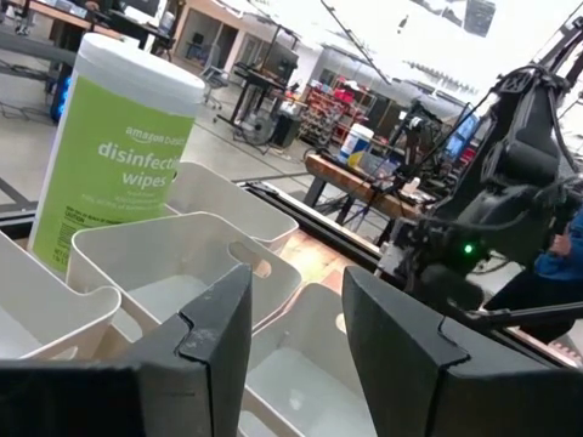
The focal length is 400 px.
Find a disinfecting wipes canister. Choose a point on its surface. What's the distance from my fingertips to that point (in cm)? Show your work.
Where the fingertips would meet: at (301, 290), depth ≈ 11.0 cm
Disinfecting wipes canister: at (134, 95), depth ≈ 29.6 cm
Forward = object depth - fingertip depth = 29.6 - 11.0 = 18.6 cm
Right of the fingertips ≈ -10.9 cm
Down from the fingertips ≈ -11.5 cm
Total distance = √(forward² + right² + down²) = √(18.6² + (-10.9)² + (-11.5)²) = 24.4 cm
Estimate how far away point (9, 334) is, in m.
0.285
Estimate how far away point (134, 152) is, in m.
0.316
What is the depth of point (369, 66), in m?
4.785
